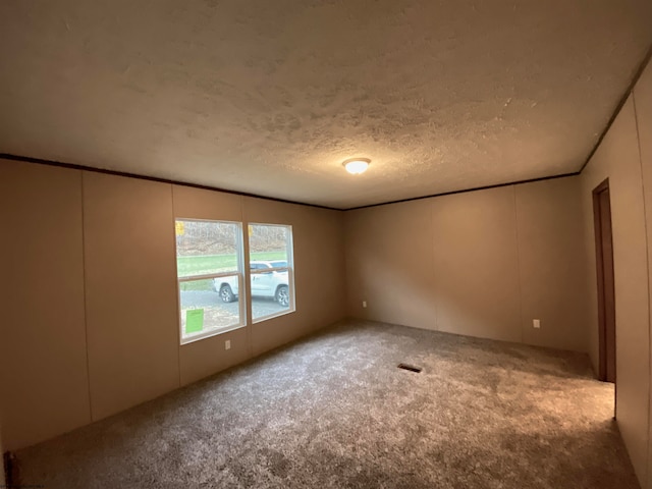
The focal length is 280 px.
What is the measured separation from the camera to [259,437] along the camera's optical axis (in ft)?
7.17

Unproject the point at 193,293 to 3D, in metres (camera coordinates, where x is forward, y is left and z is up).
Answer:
(3.36, 1.61, -0.60)

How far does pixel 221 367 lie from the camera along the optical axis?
3.49m

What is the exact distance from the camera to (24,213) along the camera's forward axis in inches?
88.2

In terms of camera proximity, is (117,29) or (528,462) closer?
(117,29)

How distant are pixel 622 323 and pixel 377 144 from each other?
6.94ft

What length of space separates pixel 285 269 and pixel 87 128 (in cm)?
315

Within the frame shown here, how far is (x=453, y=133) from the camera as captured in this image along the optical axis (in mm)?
2076

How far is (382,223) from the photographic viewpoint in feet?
17.0

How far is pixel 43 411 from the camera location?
2260 mm

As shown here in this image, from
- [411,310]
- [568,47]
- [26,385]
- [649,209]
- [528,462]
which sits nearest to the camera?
[568,47]

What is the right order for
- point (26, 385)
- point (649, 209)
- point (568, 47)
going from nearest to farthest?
point (568, 47)
point (649, 209)
point (26, 385)

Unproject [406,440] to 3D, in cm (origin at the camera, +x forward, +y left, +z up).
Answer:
(209, -61, -147)

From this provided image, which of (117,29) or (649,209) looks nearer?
(117,29)

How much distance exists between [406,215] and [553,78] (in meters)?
3.49

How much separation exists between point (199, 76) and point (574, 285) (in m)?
4.54

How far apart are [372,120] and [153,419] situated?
309 cm

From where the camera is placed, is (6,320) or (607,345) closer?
(6,320)

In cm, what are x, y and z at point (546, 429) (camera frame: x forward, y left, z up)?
(215, -170, -143)

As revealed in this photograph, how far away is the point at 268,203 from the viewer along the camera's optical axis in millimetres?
4270

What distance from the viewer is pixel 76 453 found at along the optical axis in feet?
6.87

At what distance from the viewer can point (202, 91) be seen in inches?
55.2

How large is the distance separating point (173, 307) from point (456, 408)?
3.04 meters
